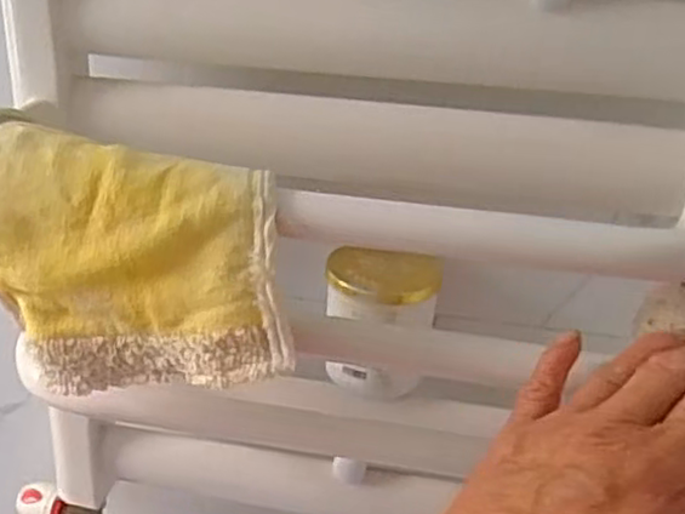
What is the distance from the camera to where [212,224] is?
34.9cm

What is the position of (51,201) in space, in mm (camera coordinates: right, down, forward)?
(-131, -25, 363)

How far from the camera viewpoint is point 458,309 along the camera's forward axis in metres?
0.581

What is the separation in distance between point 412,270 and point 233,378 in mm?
188

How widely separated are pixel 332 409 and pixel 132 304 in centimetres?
21.2

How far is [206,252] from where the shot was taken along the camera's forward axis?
1.159ft

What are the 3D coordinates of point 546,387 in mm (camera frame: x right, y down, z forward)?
(85, 54, 344)

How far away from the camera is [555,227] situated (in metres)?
0.357

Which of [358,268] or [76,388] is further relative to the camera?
[358,268]

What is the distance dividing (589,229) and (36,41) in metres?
0.326

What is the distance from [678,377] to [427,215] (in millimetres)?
121

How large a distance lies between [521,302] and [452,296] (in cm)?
4.8

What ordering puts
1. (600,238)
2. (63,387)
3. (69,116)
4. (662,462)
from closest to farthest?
1. (662,462)
2. (600,238)
3. (63,387)
4. (69,116)

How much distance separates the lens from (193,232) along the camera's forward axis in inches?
13.83

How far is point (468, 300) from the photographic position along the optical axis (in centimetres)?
58.0

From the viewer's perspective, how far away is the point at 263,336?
356 millimetres

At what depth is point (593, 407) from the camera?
318 mm

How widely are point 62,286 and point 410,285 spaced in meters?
0.227

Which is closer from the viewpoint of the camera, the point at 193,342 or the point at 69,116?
the point at 193,342

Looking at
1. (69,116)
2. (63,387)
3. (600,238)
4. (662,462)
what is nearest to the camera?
(662,462)

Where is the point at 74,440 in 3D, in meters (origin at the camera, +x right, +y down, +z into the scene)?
(-0.196, 0.135, 0.590)

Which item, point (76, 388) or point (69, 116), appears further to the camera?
point (69, 116)

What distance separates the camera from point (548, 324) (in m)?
0.574
